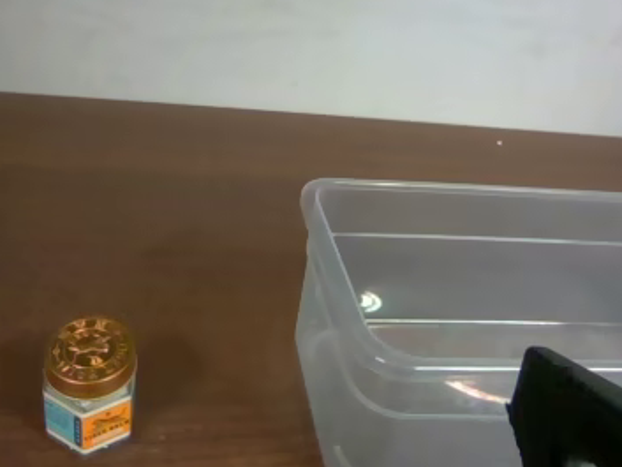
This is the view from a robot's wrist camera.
### I'm trying to figure out the layout here. Is the small gold-lidded jar on the left or the right of the container at (462, 274) in the photo?
Left.

### fingertips past the small gold-lidded jar after moving the gripper 220 millimetres forward? Answer yes or no.
Yes.

### Which way, up or down in the image, would the small gold-lidded jar have to slide to end up at the container at (462, 274)?
Up.

